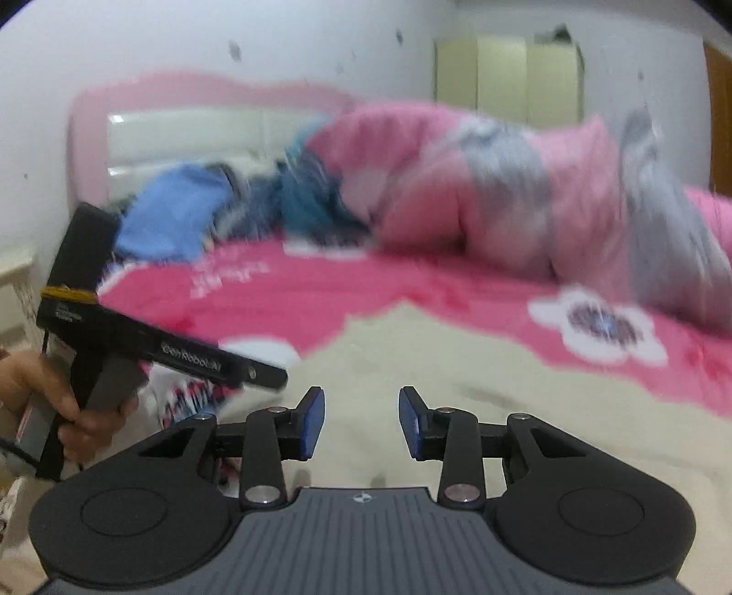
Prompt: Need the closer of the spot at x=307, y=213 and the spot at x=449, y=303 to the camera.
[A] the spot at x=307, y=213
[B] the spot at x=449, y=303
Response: [B] the spot at x=449, y=303

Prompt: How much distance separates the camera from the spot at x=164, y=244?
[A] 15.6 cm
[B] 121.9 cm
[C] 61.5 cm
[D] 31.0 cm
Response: [C] 61.5 cm

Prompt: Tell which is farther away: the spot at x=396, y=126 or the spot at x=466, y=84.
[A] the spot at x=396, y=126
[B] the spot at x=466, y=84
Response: [B] the spot at x=466, y=84

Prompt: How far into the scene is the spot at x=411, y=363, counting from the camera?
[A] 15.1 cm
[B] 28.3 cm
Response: [B] 28.3 cm

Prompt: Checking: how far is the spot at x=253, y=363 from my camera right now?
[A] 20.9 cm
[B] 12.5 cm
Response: [A] 20.9 cm

